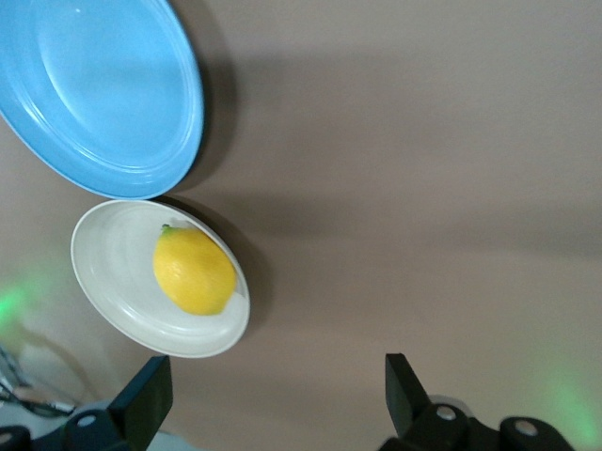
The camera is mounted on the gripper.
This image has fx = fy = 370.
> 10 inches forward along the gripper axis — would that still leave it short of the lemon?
No.
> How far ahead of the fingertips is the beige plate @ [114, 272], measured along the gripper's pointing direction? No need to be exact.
Approx. 10 inches.
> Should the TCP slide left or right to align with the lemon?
Left.
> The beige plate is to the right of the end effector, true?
No.
